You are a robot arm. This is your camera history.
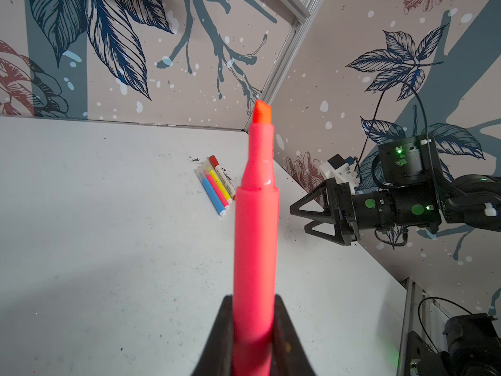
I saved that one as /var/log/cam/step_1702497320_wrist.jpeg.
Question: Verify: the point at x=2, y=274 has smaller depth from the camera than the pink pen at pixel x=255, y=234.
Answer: no

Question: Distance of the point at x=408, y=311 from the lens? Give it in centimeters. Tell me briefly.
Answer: The camera is 51.0 cm from the point at x=408, y=311.

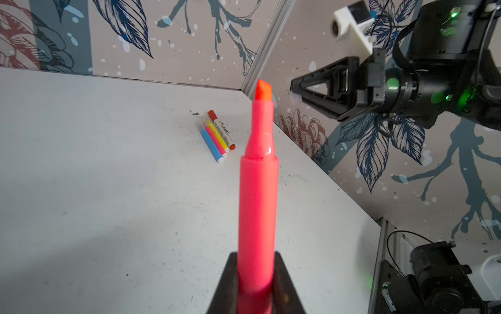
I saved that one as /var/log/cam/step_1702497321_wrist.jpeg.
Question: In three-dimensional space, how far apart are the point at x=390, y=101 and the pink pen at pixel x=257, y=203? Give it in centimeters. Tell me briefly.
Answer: About 26.2 cm, straight-line.

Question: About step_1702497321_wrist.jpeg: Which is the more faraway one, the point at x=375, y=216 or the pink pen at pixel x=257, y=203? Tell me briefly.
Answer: the point at x=375, y=216

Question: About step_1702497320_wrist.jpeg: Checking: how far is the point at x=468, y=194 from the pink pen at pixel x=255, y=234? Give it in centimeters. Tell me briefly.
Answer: The distance is about 34.0 cm.

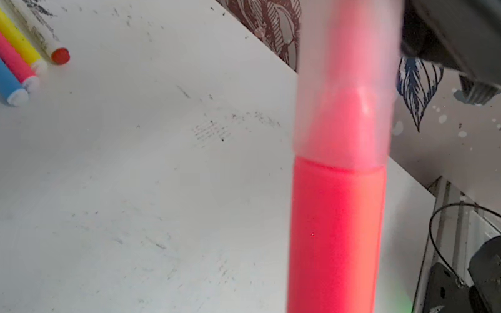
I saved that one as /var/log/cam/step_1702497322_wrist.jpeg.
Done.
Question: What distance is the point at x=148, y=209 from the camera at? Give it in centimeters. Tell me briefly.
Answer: Maybe 37.2 cm.

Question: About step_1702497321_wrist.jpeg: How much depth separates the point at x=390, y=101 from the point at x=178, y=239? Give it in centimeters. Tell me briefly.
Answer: About 3.8 cm.

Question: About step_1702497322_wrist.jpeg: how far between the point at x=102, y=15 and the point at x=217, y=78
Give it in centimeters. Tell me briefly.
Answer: Around 14.4 cm.

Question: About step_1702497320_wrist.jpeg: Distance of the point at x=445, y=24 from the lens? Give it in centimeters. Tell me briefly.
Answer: 48.9 cm, roughly.

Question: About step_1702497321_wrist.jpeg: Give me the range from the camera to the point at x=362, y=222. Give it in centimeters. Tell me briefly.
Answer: 55.1 cm or so.

